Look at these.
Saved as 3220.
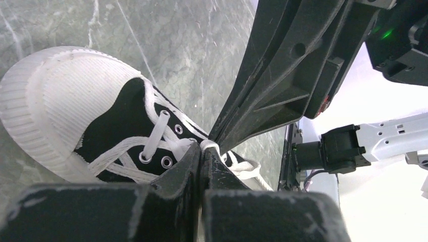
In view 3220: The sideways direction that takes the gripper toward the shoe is left.
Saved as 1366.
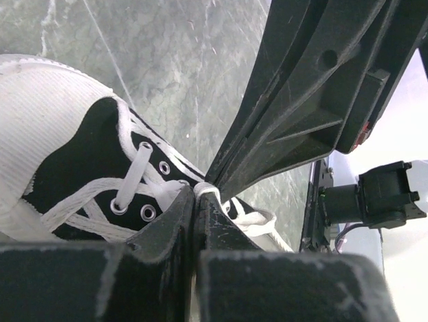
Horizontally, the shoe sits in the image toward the left.
